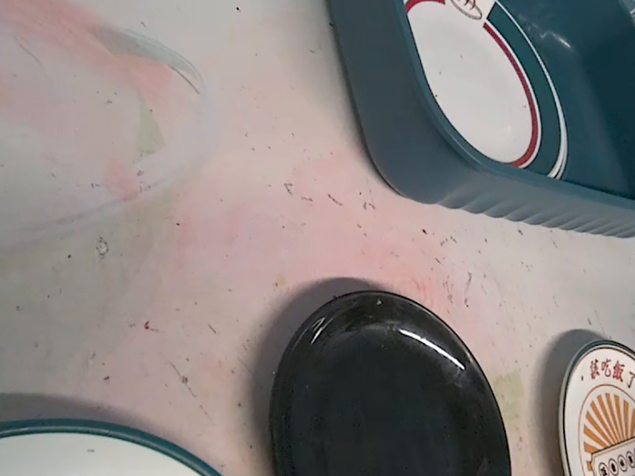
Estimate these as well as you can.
depth of the spot at (430,281)
Tell me briefly.
In camera coordinates, the spot at (430,281) has a depth of 15.0 in.
So how far away from us is the spot at (209,215) in this picture? Tell me briefly.
The distance from the camera to the spot at (209,215) is 12.3 in.
What depth would a depth sensor at the camera report for the spot at (471,218)? Tell me briefly.
The z-distance from the camera to the spot at (471,218) is 17.0 in.
Tell me the distance from the viewpoint to the spot at (459,399). Tell me briefly.
Seen from the camera, the spot at (459,399) lies at a depth of 13.1 in.
